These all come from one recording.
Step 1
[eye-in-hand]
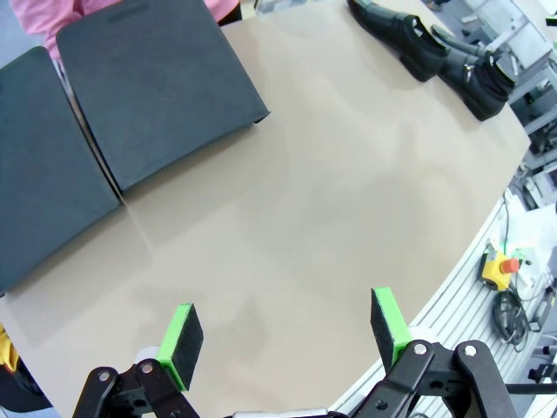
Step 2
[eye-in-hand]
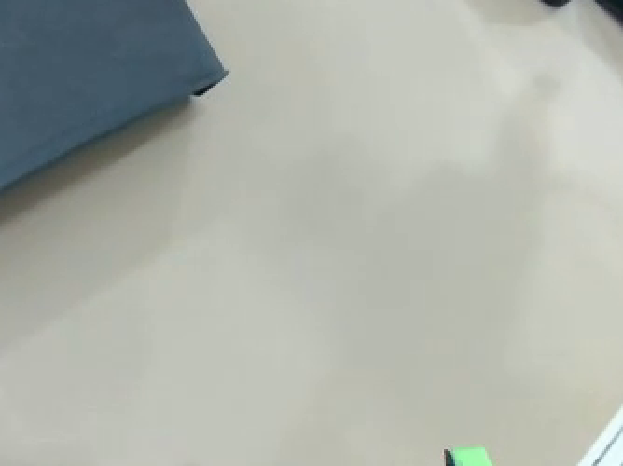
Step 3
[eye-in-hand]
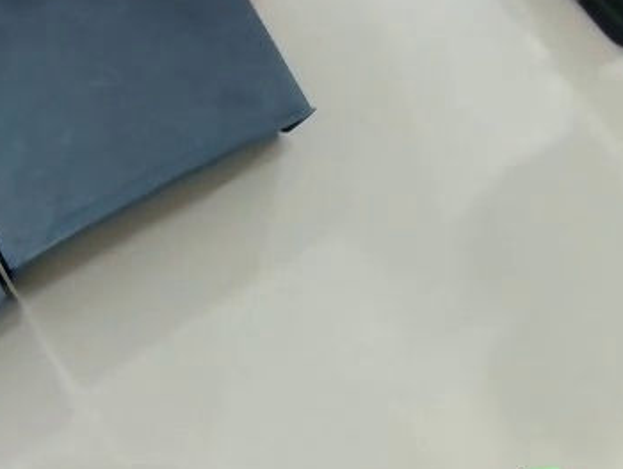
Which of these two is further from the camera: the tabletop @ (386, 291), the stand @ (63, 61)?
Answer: the tabletop
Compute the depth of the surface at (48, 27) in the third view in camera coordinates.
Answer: about 14.3 in
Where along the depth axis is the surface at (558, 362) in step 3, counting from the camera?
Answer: about 18.2 in
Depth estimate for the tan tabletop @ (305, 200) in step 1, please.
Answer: about 17.8 in
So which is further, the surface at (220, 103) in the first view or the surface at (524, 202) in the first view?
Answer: the surface at (524, 202) in the first view
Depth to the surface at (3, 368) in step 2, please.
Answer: about 14.2 in
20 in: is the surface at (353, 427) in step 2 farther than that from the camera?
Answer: no
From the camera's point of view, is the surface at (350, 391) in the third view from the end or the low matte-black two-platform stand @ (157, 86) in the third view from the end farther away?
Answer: the surface at (350, 391) in the third view from the end
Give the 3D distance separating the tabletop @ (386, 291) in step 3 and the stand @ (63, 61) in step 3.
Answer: about 10.4 in
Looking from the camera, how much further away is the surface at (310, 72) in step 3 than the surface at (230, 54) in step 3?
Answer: about 4.0 in
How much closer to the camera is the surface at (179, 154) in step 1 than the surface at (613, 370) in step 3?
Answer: 4.5 in
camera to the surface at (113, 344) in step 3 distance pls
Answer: about 15.4 in
